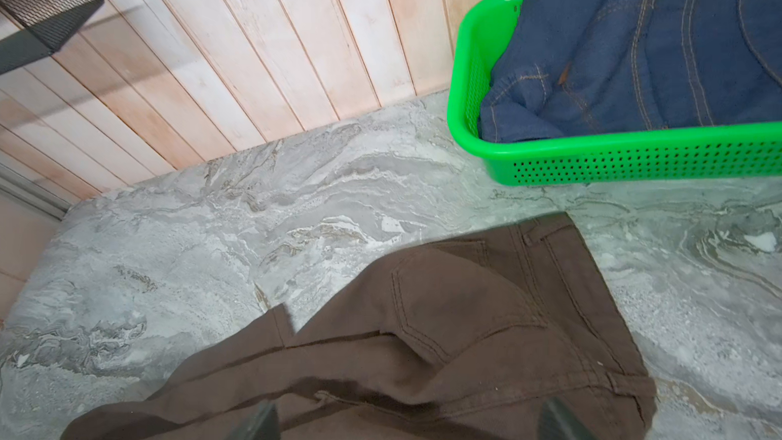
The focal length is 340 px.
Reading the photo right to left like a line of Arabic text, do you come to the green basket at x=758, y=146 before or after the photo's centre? before
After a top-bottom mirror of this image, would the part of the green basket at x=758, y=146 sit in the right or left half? right
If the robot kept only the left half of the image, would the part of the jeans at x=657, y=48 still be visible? no
